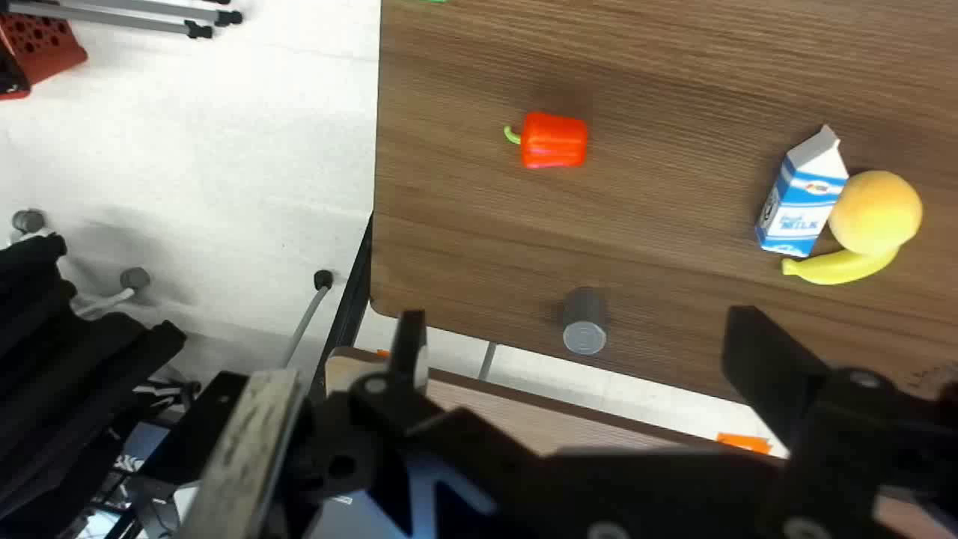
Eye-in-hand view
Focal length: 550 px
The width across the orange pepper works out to 47 millimeters.
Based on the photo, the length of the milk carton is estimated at 105 millimeters.
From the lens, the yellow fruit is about 421 millimeters away.
